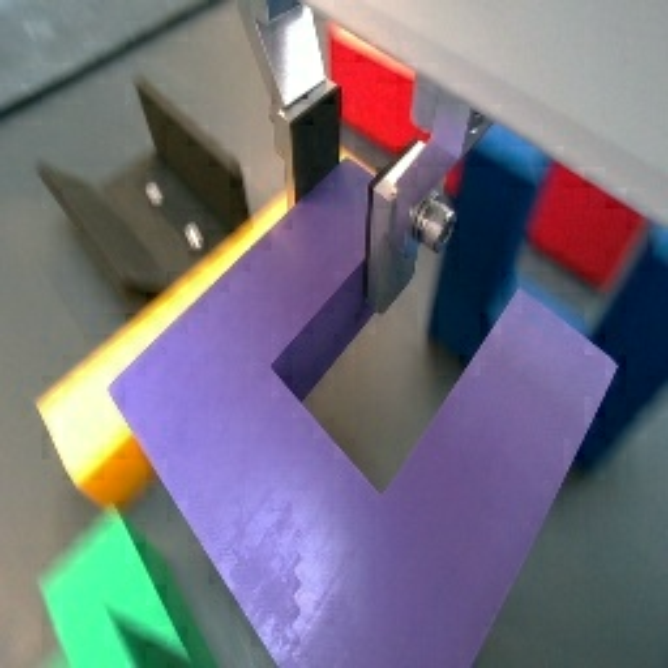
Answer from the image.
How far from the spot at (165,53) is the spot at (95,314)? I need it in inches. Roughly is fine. 10
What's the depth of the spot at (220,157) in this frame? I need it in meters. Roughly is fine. 0.25
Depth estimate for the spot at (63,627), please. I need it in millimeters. 138
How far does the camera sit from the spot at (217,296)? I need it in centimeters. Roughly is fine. 13
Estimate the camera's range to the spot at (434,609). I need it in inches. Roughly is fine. 4
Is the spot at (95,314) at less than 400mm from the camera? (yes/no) yes
